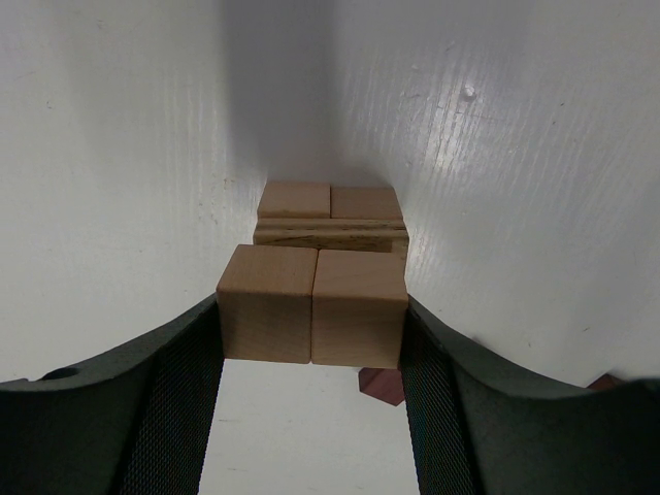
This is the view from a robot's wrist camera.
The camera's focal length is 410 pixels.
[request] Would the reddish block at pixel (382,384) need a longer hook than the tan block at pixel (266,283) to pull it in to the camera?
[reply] Yes.
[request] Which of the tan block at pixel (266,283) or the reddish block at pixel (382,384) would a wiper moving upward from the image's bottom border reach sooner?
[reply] The reddish block.
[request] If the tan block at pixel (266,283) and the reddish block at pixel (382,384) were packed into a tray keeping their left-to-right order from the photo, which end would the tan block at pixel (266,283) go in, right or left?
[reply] Left.
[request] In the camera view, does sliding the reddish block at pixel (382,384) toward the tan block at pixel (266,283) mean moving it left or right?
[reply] Left.
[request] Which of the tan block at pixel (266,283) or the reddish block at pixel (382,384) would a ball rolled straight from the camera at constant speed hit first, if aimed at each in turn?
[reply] The tan block.
